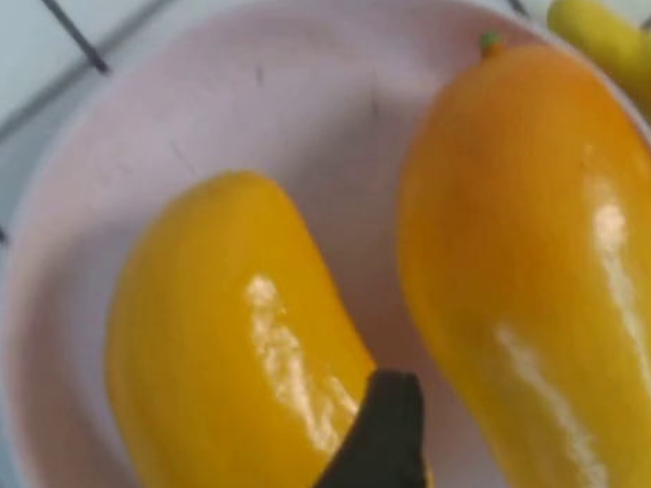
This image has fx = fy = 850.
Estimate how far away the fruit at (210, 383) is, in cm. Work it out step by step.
Physical span: about 5.9 cm
Edge pixels: (120, 427), (347, 317)
Span in the image = sqrt((347 - 120)^2 + (427 - 317)^2) = 252 px
Depth = focal length * physical span / span in the image = 850 * 5.9 / 252 = 19.9 cm
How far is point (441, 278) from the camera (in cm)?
19.6
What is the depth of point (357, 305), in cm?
24.4
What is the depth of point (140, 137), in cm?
22.8
